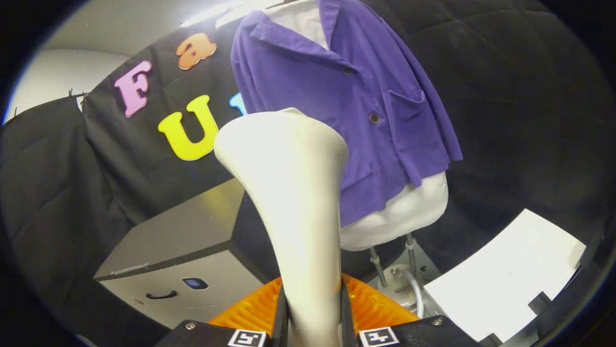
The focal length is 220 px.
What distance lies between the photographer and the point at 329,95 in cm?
42.3

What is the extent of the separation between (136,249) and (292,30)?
67.4cm

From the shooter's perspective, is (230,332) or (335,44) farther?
(335,44)

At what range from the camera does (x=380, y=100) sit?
0.42 m

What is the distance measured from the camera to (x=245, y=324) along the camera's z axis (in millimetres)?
72

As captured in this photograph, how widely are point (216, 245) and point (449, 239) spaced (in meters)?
1.27

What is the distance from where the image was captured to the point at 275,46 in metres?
0.37

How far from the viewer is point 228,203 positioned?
0.40 m

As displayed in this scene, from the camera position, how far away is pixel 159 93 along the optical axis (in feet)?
2.81

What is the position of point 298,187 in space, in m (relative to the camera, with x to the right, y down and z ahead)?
(-0.005, 0.009, 0.116)

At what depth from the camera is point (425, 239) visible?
1.17 metres

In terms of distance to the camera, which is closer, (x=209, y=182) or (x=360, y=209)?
(x=360, y=209)

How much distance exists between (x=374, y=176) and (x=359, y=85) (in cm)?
22.3

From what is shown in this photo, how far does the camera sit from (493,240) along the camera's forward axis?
475mm

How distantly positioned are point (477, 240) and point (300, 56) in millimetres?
1225

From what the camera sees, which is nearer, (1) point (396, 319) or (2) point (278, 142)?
(1) point (396, 319)

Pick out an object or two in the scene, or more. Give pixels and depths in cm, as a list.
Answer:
- mannequin torso (404,215): 47.0 cm

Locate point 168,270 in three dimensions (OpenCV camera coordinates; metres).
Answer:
(-0.234, 0.179, 0.270)
